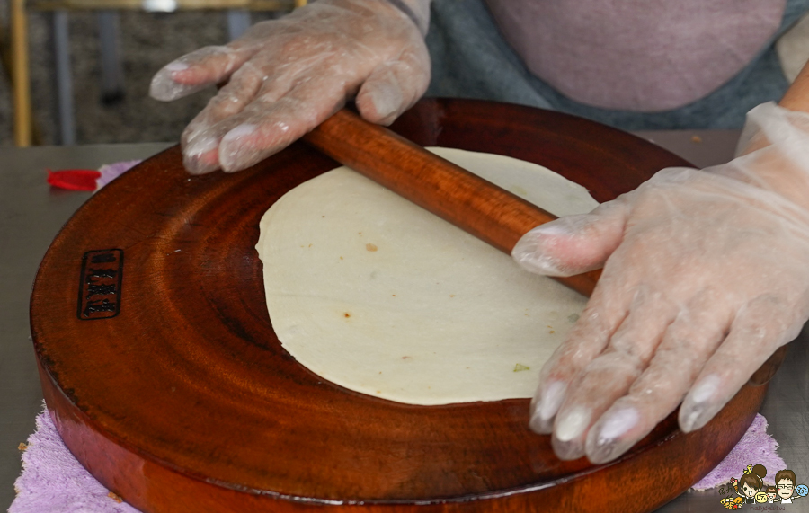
* **the wooden rolling pin est. width:** 28 mm
* **the flattened dough_width:** 163 mm
